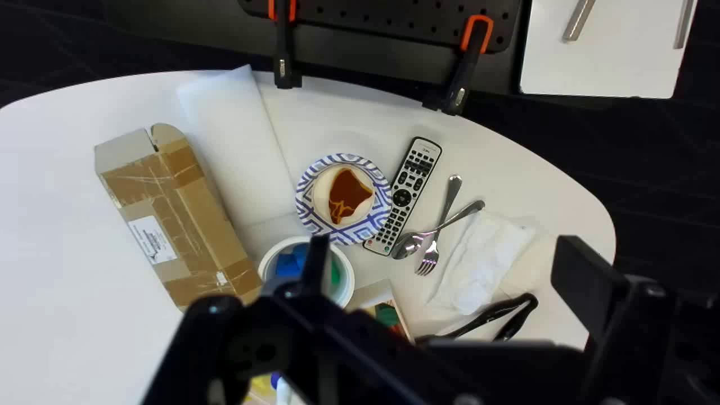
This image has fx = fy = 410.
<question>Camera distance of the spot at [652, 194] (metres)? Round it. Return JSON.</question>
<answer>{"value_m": 1.66}</answer>
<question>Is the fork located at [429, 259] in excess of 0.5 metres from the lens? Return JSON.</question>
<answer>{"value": true}</answer>
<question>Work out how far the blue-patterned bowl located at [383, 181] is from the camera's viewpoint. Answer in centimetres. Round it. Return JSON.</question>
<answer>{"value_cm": 64}</answer>
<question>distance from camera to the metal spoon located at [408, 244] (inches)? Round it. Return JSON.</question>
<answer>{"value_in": 28}</answer>
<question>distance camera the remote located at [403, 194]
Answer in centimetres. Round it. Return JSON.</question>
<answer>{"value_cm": 66}</answer>
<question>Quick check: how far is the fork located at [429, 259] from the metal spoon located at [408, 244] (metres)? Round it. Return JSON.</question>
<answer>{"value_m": 0.05}</answer>
